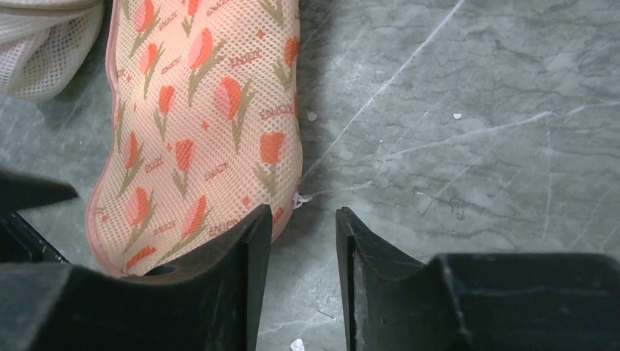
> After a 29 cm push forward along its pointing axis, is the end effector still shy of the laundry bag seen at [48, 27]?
No.
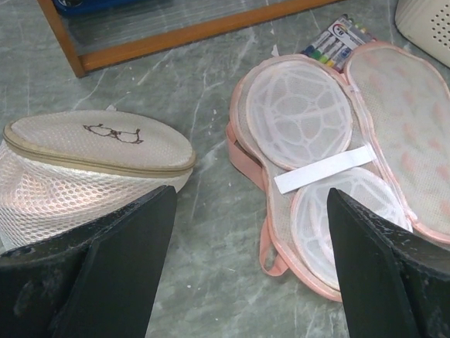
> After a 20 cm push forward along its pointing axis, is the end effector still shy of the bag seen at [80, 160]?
No.
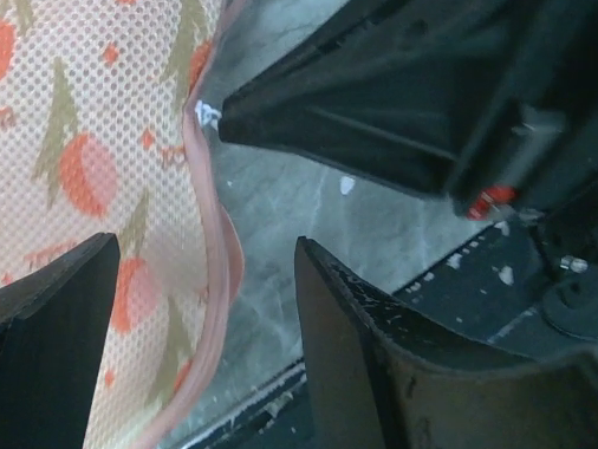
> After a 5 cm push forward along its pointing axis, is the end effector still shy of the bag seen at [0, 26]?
Yes.
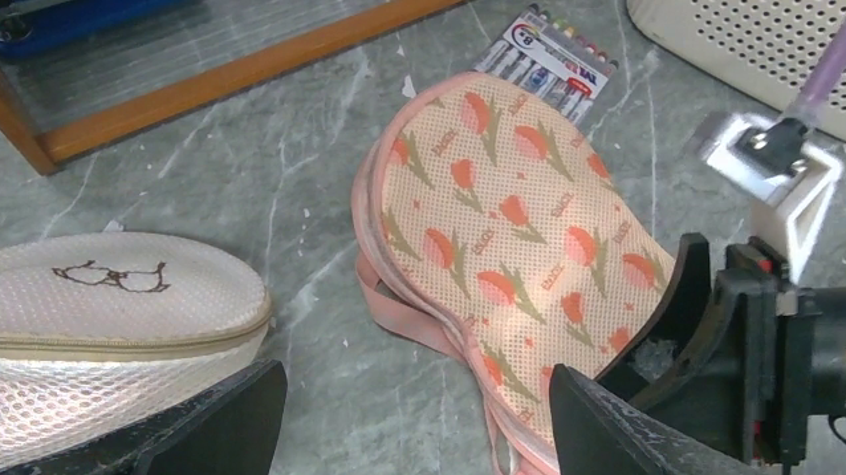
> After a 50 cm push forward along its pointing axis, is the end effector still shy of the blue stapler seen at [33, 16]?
No.
